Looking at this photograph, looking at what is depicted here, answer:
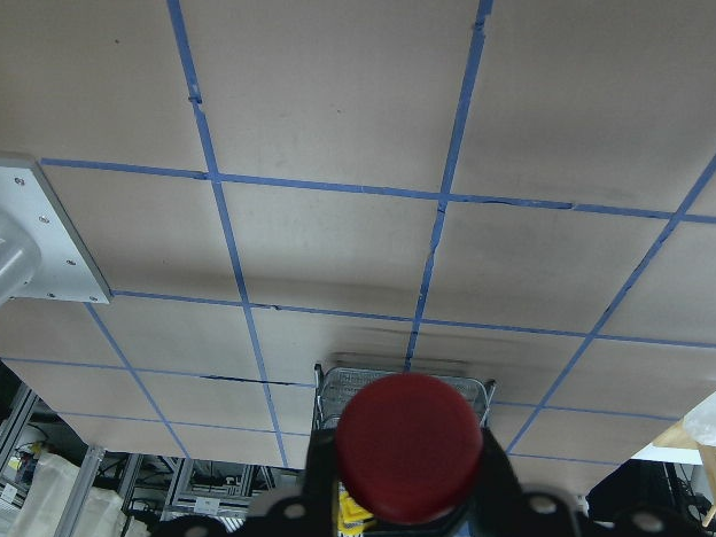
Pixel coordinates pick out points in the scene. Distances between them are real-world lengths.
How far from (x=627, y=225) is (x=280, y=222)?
37.2cm

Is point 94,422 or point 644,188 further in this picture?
point 94,422

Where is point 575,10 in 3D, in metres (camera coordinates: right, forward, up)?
(0.160, 0.391, 0.190)

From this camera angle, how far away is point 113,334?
841 mm

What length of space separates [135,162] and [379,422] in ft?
1.619

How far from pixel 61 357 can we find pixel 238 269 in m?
0.466

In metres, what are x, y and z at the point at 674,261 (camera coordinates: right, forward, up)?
(0.353, 0.594, 0.008)

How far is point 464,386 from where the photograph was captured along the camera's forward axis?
2.795ft

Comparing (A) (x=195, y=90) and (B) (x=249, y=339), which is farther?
(B) (x=249, y=339)

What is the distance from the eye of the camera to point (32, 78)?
0.478 m

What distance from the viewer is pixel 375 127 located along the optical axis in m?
0.488

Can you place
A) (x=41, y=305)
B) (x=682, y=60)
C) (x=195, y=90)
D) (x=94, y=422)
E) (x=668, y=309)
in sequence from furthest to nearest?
(x=94, y=422) → (x=41, y=305) → (x=668, y=309) → (x=195, y=90) → (x=682, y=60)

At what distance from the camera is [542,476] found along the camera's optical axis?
3.905 ft

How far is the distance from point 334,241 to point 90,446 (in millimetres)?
1055

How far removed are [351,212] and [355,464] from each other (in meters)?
0.460

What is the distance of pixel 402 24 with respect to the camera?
41.0cm

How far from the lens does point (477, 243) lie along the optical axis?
23.64 inches

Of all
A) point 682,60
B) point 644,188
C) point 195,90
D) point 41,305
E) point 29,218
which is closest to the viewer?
point 682,60

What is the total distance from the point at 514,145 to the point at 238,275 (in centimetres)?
38.0

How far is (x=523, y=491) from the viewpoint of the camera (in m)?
0.118

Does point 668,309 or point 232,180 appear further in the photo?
point 668,309

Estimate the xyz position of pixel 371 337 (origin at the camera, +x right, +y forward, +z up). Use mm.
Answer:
(19, 782, -102)

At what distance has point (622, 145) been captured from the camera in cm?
47.9
